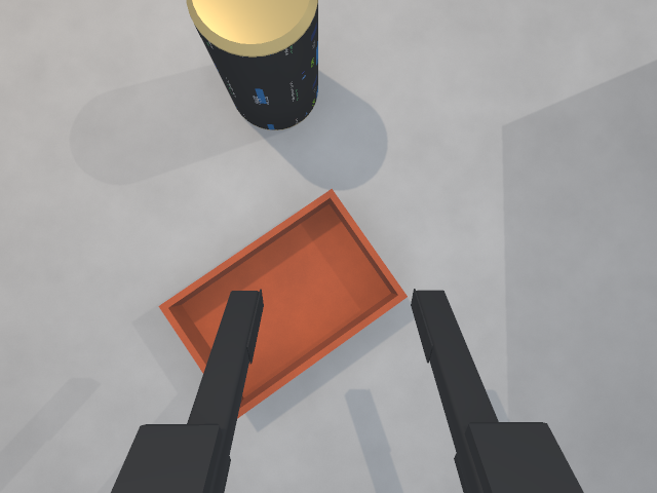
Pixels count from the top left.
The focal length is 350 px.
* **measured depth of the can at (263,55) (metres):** 0.19
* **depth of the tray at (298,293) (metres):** 0.29
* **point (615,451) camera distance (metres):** 0.29
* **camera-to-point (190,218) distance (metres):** 0.29
